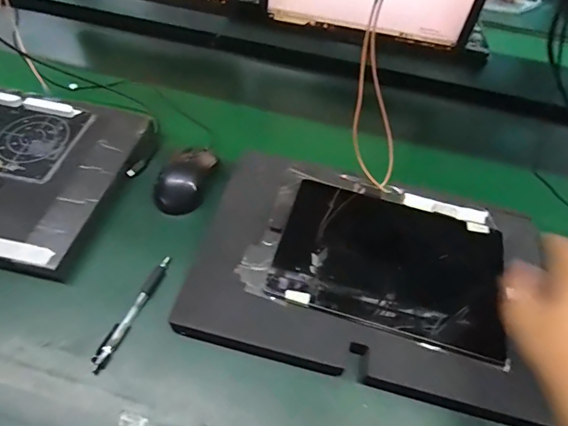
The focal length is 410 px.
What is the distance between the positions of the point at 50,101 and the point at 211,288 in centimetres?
36.1

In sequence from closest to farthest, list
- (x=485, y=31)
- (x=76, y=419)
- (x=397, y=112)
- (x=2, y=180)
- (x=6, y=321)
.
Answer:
(x=76, y=419), (x=6, y=321), (x=2, y=180), (x=397, y=112), (x=485, y=31)

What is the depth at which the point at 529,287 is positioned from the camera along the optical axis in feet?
1.169

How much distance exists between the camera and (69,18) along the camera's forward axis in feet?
2.591

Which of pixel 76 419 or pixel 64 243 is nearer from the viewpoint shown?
pixel 76 419

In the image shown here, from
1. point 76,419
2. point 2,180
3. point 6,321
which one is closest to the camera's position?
point 76,419

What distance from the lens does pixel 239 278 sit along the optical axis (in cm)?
44.4

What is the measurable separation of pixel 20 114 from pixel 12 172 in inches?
4.23

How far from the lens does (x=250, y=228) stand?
0.482m

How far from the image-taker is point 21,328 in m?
0.433

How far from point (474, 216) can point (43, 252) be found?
506 mm

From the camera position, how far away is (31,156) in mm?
520

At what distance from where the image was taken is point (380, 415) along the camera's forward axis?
39.9 centimetres

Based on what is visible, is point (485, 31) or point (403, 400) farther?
point (485, 31)

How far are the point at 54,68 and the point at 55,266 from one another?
359mm

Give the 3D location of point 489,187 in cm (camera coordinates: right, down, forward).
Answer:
(32.0, -4.1, 63.7)

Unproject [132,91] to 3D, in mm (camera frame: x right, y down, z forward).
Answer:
(-255, -205, 688)

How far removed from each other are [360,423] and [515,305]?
0.182m

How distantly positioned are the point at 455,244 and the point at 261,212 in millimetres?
481

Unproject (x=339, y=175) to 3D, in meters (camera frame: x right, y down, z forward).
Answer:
(0.075, -0.051, 0.556)

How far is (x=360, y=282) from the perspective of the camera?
0.863 m

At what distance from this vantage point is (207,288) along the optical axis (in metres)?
0.439

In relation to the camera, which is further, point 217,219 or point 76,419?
point 217,219
